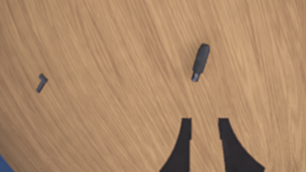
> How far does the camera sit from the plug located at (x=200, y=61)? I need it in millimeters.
235 mm
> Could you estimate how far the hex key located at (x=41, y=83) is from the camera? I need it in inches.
12.1 in
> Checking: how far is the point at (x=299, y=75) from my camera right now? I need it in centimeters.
23.1 cm
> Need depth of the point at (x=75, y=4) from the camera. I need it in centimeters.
24.7 cm
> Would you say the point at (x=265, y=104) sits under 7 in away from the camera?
nope
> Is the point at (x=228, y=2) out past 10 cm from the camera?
yep
